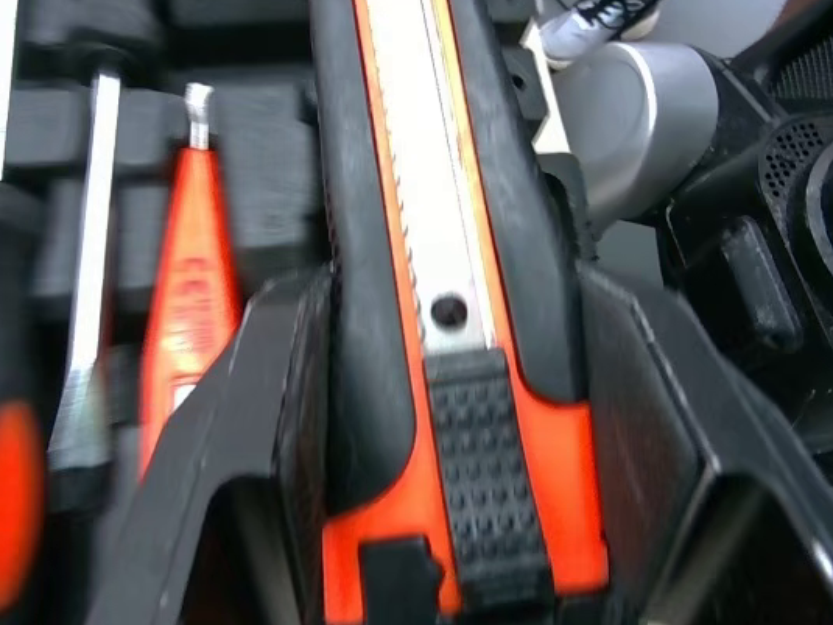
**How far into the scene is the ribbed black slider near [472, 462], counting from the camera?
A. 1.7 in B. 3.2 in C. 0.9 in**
B

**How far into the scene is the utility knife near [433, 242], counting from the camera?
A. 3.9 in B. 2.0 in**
A

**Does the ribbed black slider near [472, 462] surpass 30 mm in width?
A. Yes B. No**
B

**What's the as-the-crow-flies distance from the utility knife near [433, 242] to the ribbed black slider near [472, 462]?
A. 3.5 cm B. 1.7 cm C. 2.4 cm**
A

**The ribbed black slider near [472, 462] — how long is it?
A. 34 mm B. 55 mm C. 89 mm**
A

